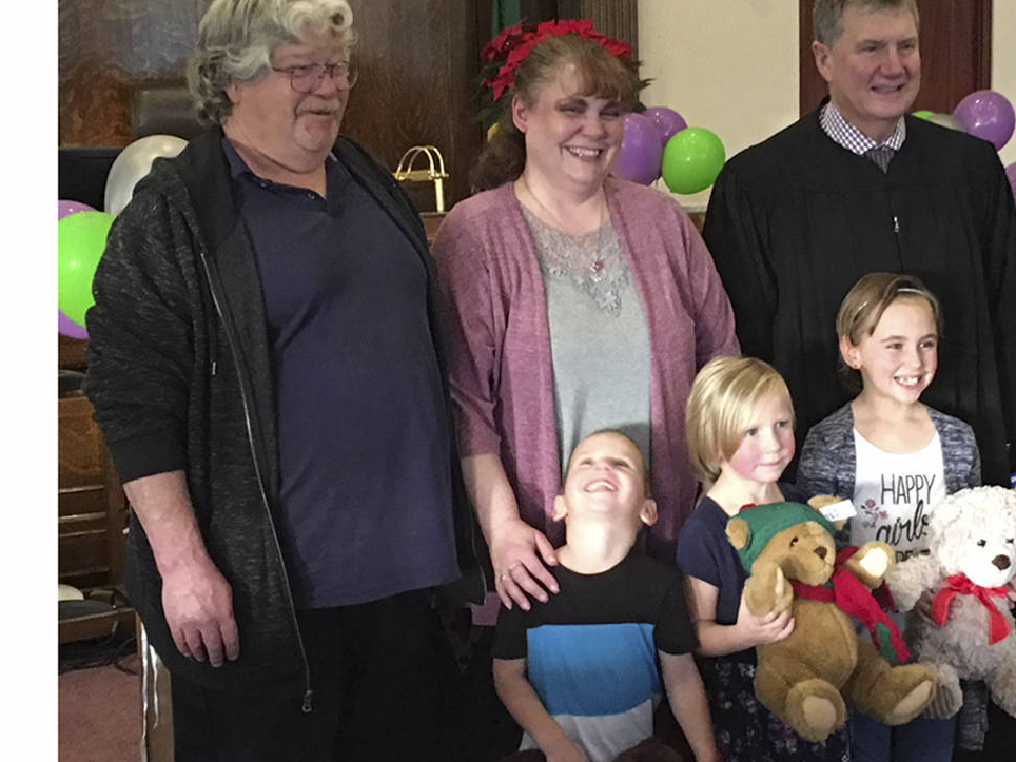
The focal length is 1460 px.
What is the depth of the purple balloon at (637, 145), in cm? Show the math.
Endpoints: (650, 119), (632, 182)
Actual span ≈ 15.5 cm
Apparent span = √((650 − 632)² + (182 − 119)²) = 66 px
Distance from the camera = focal length × actual span / apparent span = 1460 × 15.5 / 66 = 342.9 cm
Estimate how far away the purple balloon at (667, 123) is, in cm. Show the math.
Endpoints: (647, 108), (671, 138)
Actual span ≈ 10.1 cm
Apparent span = √((671 − 647)² + (138 − 108)²) = 38 px
Distance from the camera = focal length × actual span / apparent span = 1460 × 10.1 / 38 = 388.1 cm
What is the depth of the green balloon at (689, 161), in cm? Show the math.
Endpoints: (693, 126), (693, 194)
Actual span ≈ 16.1 cm
Apparent span = 194 − 126 = 68 px
Distance from the camera = focal length × actual span / apparent span = 1460 × 16.1 / 68 = 345.7 cm
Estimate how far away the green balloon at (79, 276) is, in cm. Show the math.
Endpoints: (97, 210), (71, 321)
Actual span ≈ 16.9 cm
Apparent span = √((97 − 71)² + (321 − 210)²) = 114 px
Distance from the camera = focal length × actual span / apparent span = 1460 × 16.9 / 114 = 216.4 cm
